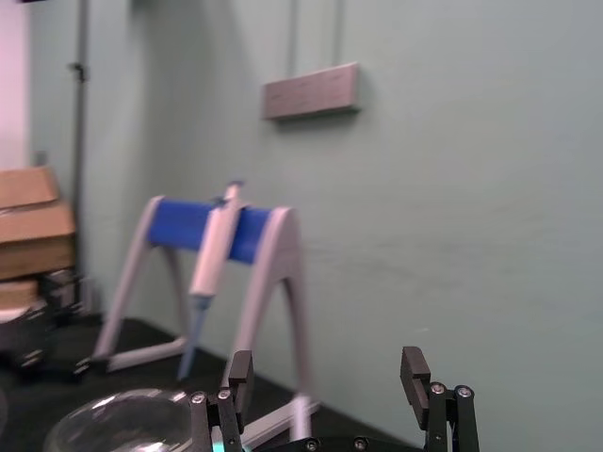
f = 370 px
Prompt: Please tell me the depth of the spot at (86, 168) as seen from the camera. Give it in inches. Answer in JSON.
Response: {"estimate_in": 64.8}

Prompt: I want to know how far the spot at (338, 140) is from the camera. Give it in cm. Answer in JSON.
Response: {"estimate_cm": 81.1}

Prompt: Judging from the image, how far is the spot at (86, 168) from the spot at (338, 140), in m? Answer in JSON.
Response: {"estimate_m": 1.347}

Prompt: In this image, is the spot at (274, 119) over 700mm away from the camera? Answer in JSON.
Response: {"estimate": true}

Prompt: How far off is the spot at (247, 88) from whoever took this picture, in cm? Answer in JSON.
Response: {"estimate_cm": 98.6}

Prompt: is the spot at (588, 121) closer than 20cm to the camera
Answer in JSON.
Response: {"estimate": false}

